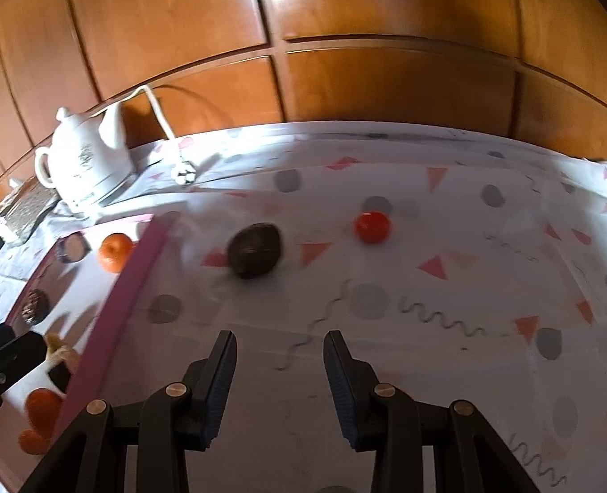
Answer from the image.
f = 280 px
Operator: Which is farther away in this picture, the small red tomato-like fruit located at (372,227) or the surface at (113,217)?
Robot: surface at (113,217)
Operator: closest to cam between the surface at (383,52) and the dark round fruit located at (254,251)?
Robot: dark round fruit located at (254,251)
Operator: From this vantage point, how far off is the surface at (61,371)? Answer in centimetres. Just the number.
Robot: 12.0
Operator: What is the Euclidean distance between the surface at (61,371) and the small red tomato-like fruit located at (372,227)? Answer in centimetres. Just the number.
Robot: 26.7
